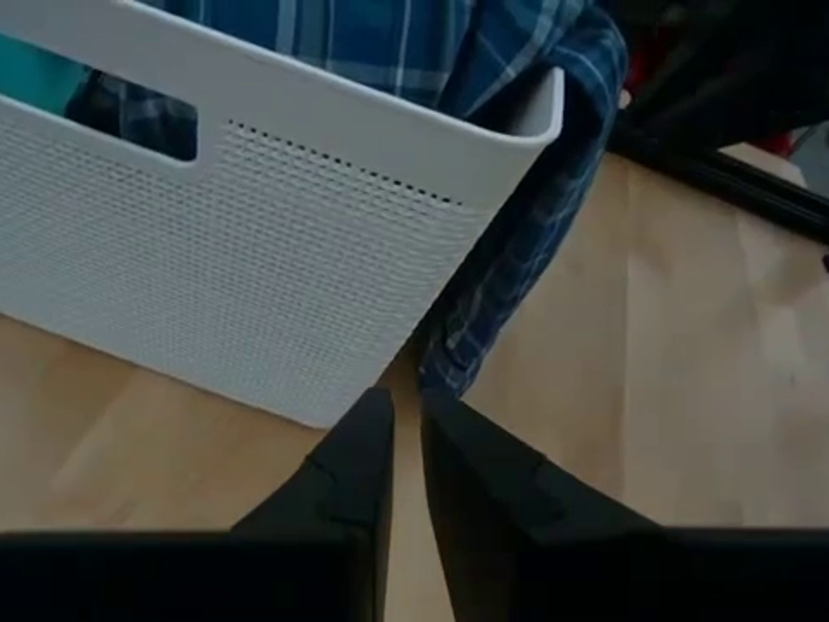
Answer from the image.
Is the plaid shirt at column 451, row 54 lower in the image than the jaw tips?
no

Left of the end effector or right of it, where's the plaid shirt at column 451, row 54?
right

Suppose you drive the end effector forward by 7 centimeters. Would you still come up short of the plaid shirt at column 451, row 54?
yes

